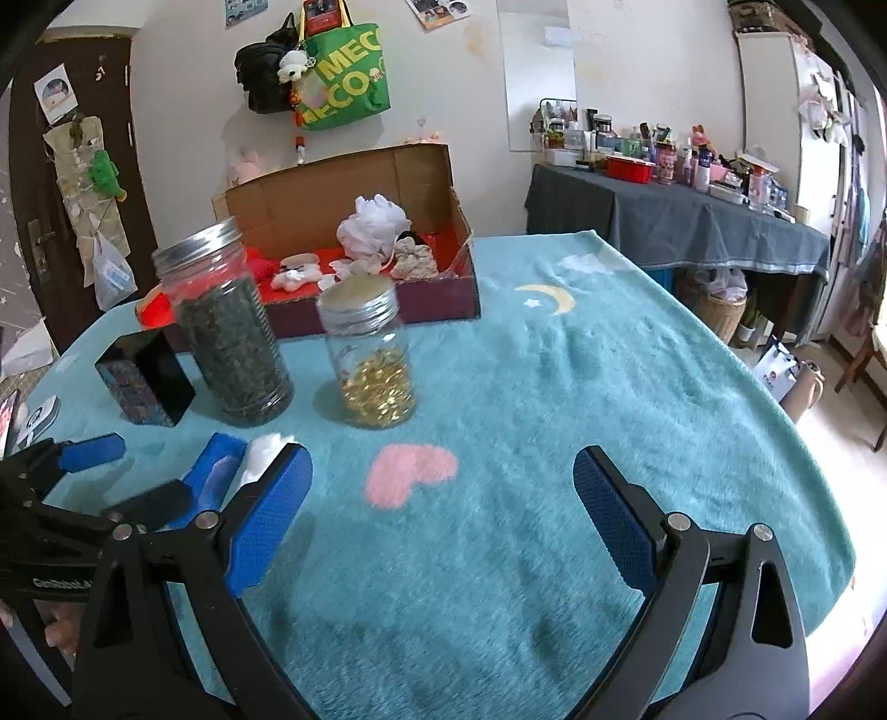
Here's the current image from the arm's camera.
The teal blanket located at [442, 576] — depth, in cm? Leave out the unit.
11.9
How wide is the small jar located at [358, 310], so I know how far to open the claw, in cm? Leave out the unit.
4.2
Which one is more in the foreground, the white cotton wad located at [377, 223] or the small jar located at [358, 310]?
small jar
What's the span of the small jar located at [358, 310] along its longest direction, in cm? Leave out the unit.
8.7
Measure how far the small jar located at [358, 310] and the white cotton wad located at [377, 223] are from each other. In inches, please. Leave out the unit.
10.8
